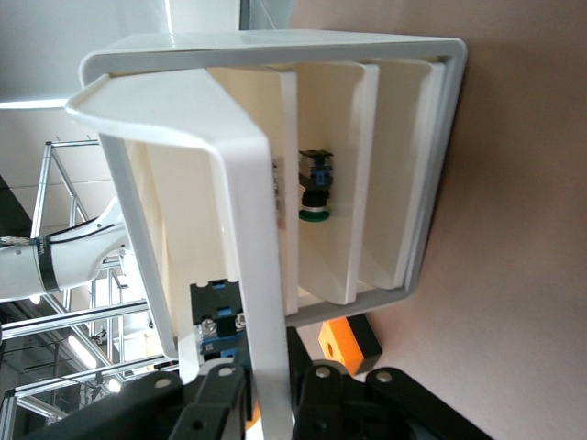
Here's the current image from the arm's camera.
From point <357, 49>, how far is point <204, 268> (cm)?
30.5
Depth to point <509, 22>, please. (Unit: cm)
26.1
How far is it from point <530, 315> over to point <536, 88> (cm)?
17.2
